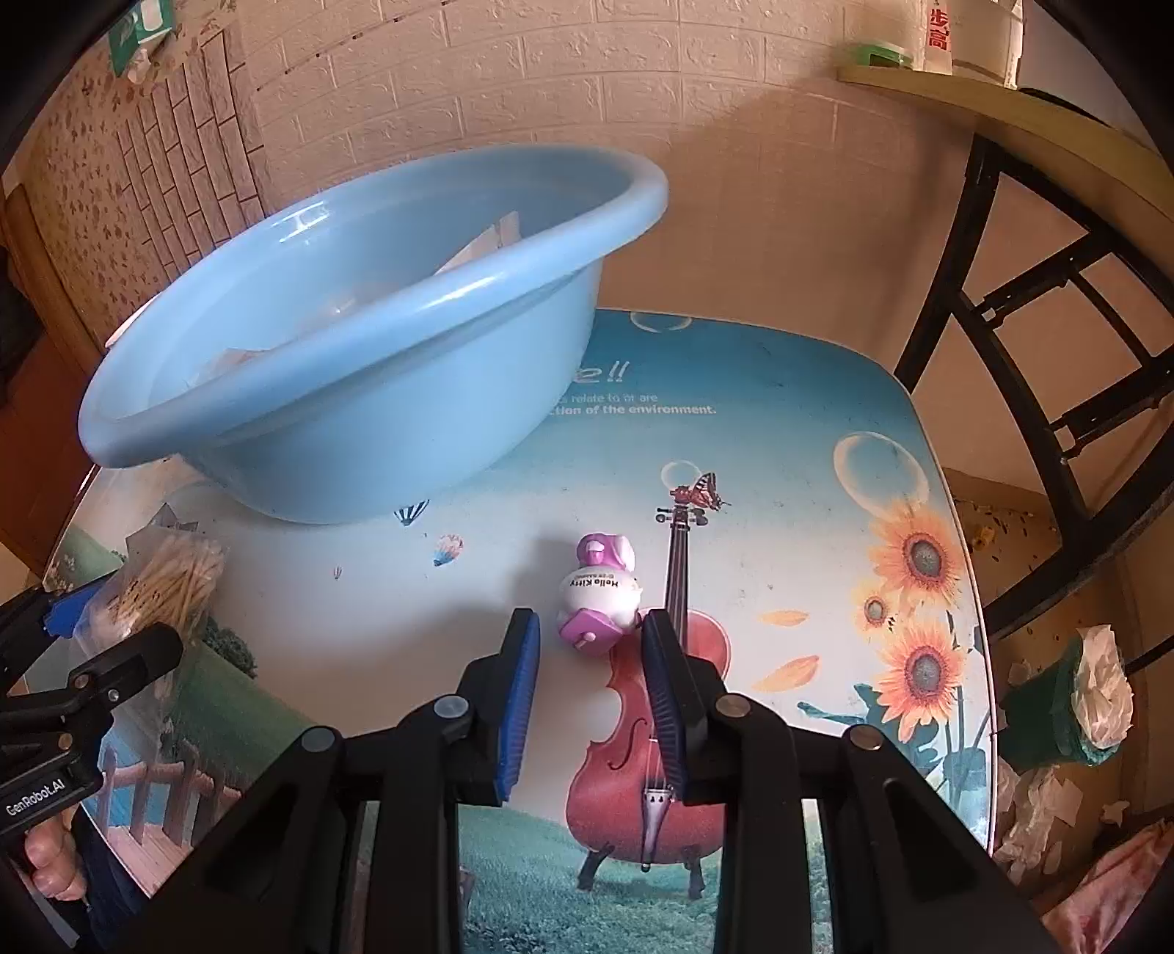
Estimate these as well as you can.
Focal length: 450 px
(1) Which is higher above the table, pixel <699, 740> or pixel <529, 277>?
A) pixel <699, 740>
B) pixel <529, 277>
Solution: B)
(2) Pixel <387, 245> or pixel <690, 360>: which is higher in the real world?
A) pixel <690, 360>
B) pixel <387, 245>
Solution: B)
